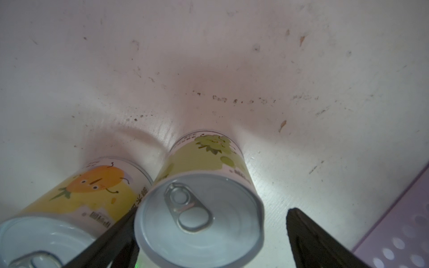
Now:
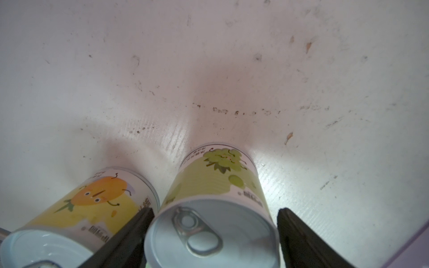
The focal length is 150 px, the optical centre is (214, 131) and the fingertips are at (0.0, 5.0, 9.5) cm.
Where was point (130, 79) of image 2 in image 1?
[128, 64]
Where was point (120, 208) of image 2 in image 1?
[120, 196]
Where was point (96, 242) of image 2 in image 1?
[98, 227]
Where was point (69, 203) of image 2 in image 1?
[65, 191]
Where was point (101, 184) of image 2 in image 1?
[97, 172]
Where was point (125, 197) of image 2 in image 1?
[123, 185]
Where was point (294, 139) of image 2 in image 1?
[287, 126]
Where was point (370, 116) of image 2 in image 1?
[353, 106]
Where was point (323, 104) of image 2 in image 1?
[313, 94]
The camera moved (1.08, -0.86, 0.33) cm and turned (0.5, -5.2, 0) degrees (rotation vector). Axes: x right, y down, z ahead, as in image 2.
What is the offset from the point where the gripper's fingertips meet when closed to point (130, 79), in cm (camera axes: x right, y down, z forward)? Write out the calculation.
Same point in image 1: (128, 64)
Lens distortion: small
Without the rotation = (128, 64) rotated by (-0.5, 5.2, 0) degrees = (146, 69)
Shift in x = 146 − 130 = 16 px
Pixels from centre = 146 − 214 = -68 px
Depth = (focal length × move right − pixels from centre × move ahead) / shift = (150 × 1.08 − (-68) × 0.33) / 16 = (162 − (-22.44)) / 16 = 184.44 / 16 = 11.5 cm
Right of the camera ≈ -6.5 cm
Down from the camera ≈ -3.8 cm
Offset = (right, down, depth) − fingertips = (-6.5, -3.8, 11.5) − (0.0, 5.0, 9.5) = (-6.5, -8.8, 2.0) cm
If I closed now, would that point be between the fingertips? no
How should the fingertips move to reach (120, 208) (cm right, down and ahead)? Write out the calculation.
Same point in image 1: (120, 196)
Lens distortion: small
Without the rotation = (120, 196) rotated by (-0.5, 5.2, 0) degrees = (138, 194)
Shift in x = 138 − 120 = 18 px
Pixels from centre = 138 − 214 = -76 px
Depth = (focal length × move right − pixels from centre × move ahead) / shift = (150 × 1.08 − (-76) × 0.33) / 18 = (162 − (-25.08)) / 18 = 187.08 / 18 = 10.4 cm
Right of the camera ≈ -6.5 cm
Down from the camera ≈ 5.0 cm
Offset = (right, down, depth) − fingertips = (-6.5, 5.0, 10.4) − (0.0, 5.0, 9.5) = (-6.5, 0.0, 0.9) cm
If I closed now, would that point be between the fingertips? no
